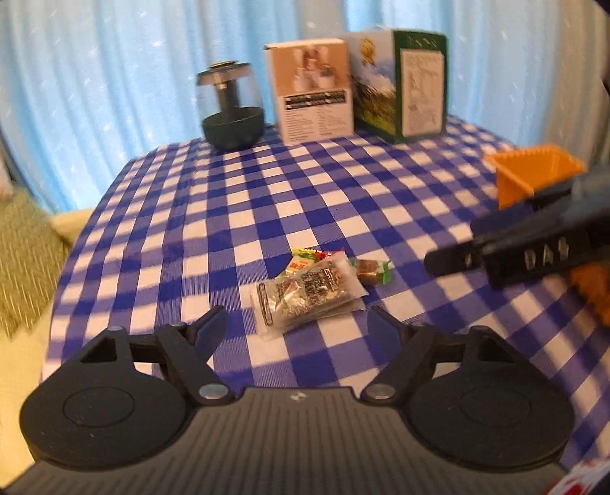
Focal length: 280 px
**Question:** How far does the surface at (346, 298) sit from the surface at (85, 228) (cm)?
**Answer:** 41.2

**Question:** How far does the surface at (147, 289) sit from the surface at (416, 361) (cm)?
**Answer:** 26.4

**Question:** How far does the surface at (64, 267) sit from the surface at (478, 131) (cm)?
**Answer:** 80.1

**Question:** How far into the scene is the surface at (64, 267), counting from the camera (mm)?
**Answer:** 296

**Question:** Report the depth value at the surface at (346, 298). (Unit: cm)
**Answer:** 20.6

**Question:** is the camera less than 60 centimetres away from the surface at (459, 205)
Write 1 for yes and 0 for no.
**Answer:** 1

